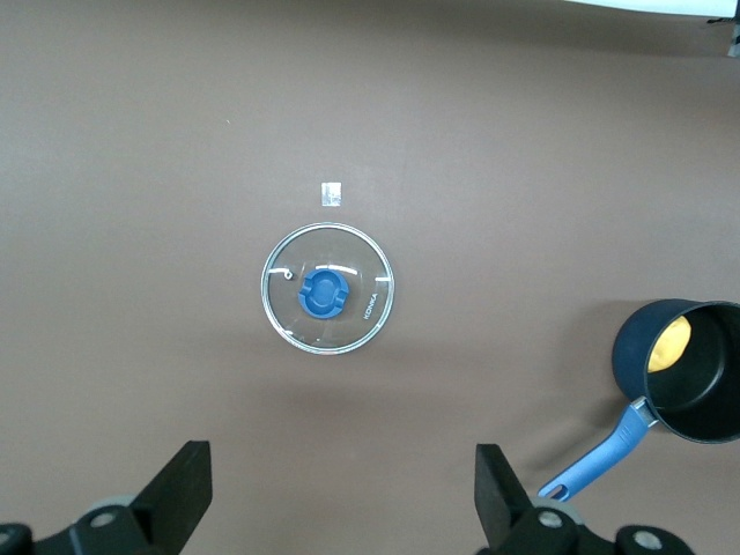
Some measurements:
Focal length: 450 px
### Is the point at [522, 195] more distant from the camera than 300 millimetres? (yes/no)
Yes

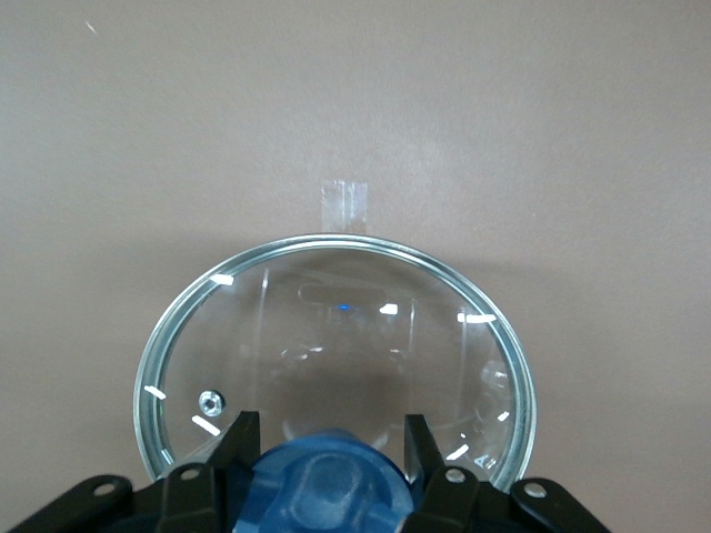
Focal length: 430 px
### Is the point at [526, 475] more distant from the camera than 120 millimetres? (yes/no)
Yes

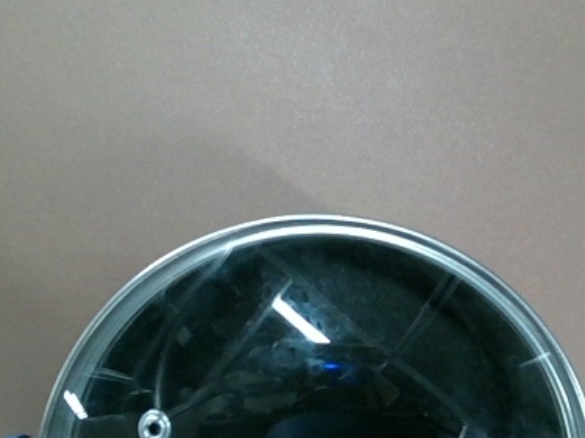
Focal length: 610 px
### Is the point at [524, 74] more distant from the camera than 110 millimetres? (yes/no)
Yes

